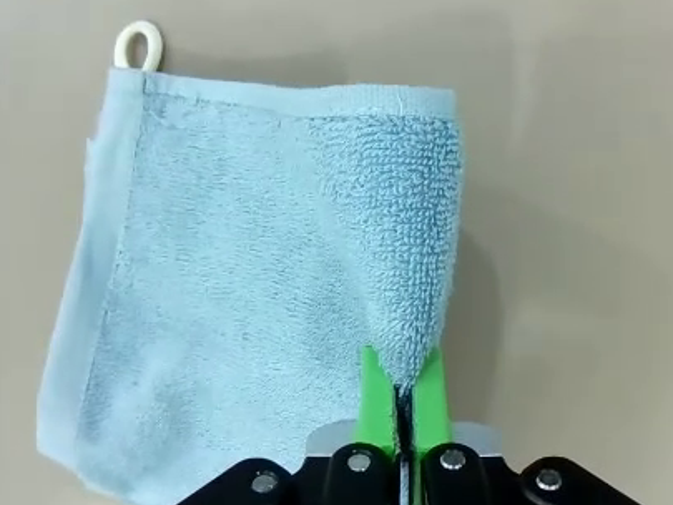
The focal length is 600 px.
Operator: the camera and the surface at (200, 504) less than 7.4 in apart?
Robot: Yes.
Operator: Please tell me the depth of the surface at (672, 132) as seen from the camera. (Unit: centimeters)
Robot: 19.8 cm.
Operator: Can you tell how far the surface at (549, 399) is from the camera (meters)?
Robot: 0.216 m.
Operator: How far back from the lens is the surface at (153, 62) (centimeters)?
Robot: 23.6 cm.
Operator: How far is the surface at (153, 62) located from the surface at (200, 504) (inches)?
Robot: 7.6 in.
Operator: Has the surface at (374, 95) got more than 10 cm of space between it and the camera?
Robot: Yes.
